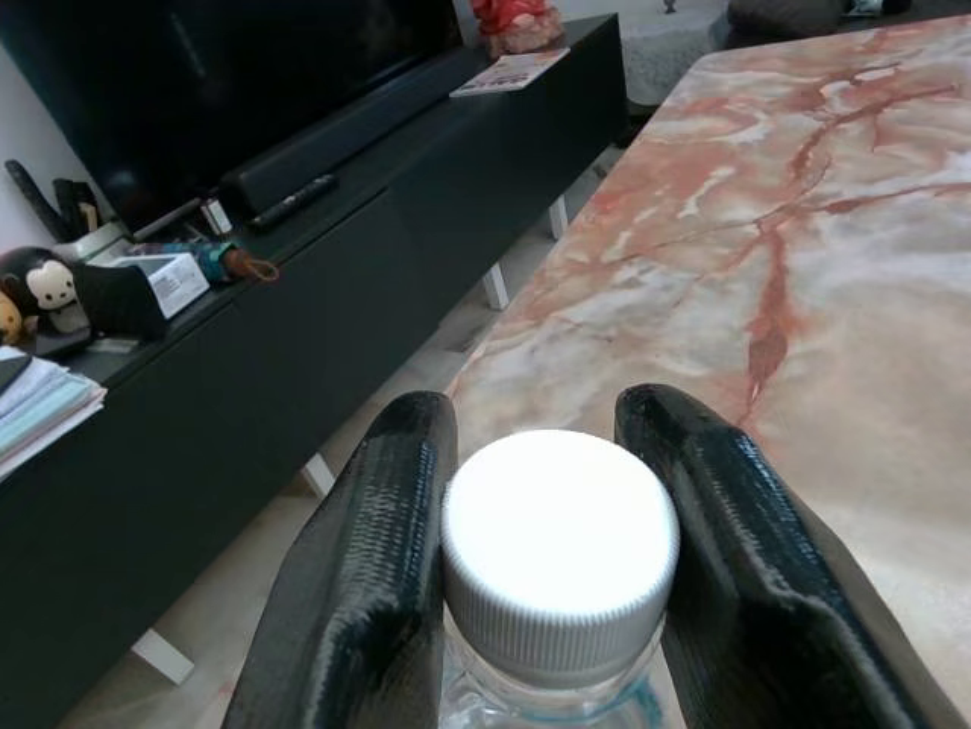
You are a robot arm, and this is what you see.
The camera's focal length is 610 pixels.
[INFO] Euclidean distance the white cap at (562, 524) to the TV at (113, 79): 113.2 centimeters
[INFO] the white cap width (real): 2.5 centimeters
